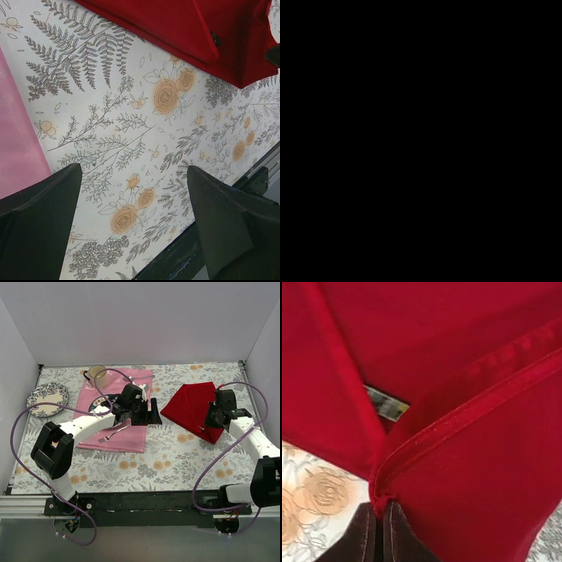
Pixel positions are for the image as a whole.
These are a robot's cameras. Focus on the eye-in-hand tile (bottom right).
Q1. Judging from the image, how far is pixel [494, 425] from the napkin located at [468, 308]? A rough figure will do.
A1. 6 cm

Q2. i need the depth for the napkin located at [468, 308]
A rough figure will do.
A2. 21 cm

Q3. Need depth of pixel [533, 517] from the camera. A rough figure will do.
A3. 22 cm

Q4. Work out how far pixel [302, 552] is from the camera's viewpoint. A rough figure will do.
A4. 25 cm

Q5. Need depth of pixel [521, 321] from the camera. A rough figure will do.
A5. 21 cm

